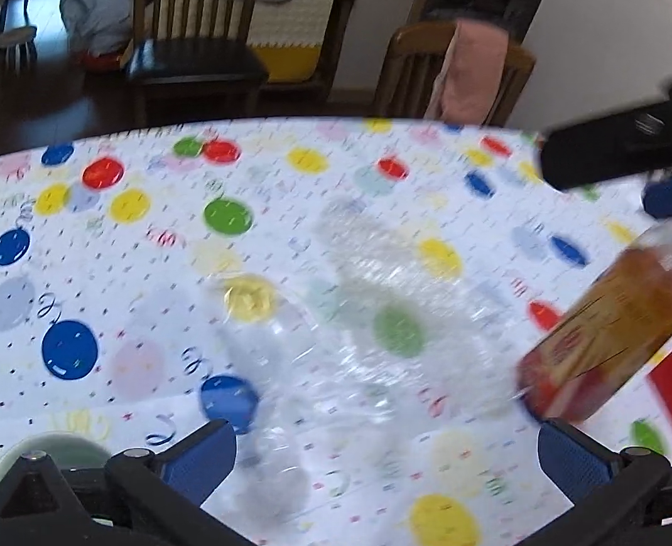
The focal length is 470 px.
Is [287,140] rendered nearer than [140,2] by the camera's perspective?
Yes

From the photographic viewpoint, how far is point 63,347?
276 millimetres

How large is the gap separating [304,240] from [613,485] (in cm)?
33.7

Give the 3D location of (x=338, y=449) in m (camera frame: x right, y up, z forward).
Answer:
(0.000, -0.106, 0.270)

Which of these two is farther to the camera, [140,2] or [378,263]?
[140,2]

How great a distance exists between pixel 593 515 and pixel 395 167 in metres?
0.462

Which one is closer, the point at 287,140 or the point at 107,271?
the point at 107,271

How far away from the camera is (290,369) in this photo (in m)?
0.302

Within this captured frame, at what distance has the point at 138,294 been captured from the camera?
0.318 meters

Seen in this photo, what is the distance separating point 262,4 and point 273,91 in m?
0.499

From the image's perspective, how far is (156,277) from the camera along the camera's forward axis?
332 millimetres

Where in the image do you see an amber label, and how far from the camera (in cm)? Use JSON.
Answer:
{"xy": [606, 332], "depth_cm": 24.8}

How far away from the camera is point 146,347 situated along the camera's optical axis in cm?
29.1

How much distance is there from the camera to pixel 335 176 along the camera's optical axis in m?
0.460

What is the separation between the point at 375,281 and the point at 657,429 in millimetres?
281

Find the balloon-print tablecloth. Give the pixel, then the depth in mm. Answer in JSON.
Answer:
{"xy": [79, 244], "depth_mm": 338}

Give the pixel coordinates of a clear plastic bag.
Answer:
[267,395]

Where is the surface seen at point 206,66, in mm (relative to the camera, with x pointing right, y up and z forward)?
(-397, 616, 1274)

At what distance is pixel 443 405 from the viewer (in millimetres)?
305

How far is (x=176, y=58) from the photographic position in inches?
50.92
